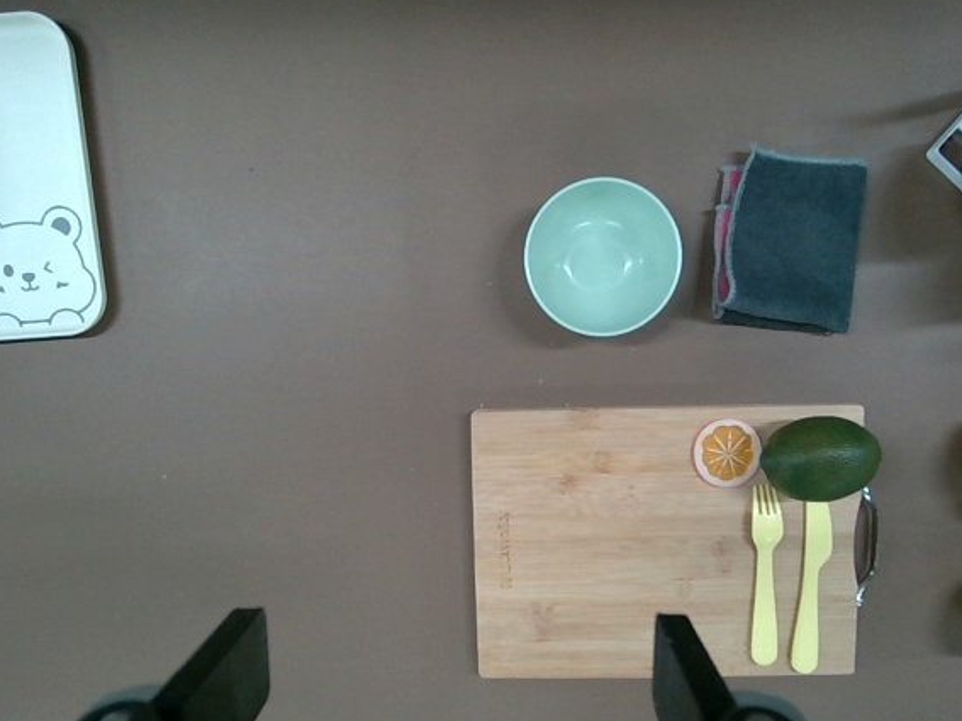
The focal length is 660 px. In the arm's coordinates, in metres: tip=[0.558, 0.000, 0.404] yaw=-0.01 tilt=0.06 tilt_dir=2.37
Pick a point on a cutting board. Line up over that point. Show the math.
Cutting board: pixel (642, 540)
Going straight down, the gripper lands at: (514, 426)
Gap right in the image ≈ 0.107 m
Gap up in the image ≈ -0.099 m
Image right, in the arm's axes = (cos(yaw), sin(yaw)) = (cos(-0.01), sin(-0.01)) = (1.000, -0.010)
Image up, in the arm's axes = (-sin(yaw), cos(yaw)) = (0.010, 1.000)
Move = gap right · image right + gap up · image up = 0.107 · (1.000, -0.010) + (-0.099) · (0.010, 1.000) = (0.106, -0.100) m
Target = tip + move = (0.558, 0.000) + (0.106, -0.100) = (0.664, -0.100) m
Length of the move = √(0.106² + (-0.100)²) = 0.146 m
Lined up to begin with (within 0.02 m)? 0.146 ≥ 0.02, so no
